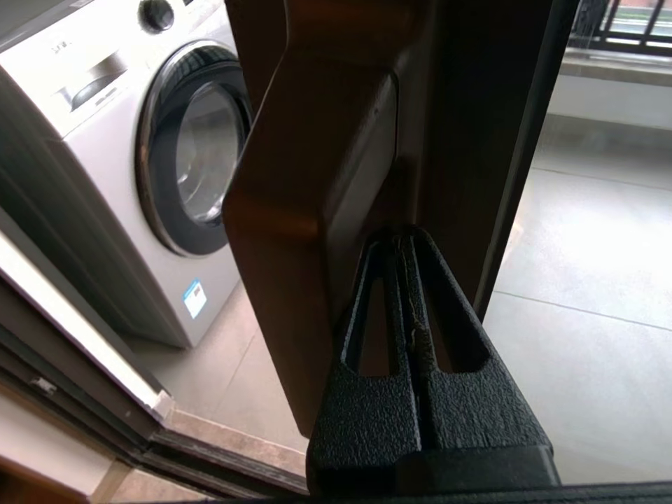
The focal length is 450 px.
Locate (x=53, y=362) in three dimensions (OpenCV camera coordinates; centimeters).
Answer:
(-47.8, 18.7, 77.4)

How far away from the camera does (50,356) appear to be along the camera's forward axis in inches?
30.14

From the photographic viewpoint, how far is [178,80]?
2.881 ft

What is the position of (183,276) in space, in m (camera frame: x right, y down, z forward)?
(-0.356, 0.058, 1.061)

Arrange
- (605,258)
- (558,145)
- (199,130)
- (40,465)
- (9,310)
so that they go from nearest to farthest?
(9,310)
(40,465)
(199,130)
(605,258)
(558,145)

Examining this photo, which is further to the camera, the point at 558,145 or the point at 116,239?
the point at 558,145

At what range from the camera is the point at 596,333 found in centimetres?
112.4

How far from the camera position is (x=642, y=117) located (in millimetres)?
1403

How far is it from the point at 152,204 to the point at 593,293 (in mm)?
1126

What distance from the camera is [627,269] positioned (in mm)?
1219

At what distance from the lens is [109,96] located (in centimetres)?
77.3

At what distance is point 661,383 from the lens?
103.1cm

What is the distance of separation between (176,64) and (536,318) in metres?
1.046

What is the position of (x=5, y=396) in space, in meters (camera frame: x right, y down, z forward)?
(-0.532, 0.233, 0.740)

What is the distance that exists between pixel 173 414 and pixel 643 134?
168.0 cm

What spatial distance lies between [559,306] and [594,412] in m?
0.284

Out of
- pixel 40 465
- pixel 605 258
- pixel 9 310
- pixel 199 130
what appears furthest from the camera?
pixel 605 258

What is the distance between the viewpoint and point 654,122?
4.601 ft

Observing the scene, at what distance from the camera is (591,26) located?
1.356 meters

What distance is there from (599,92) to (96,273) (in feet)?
5.080

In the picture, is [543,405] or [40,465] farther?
[543,405]

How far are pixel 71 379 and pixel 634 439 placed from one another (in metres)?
1.177

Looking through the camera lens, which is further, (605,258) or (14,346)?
(605,258)
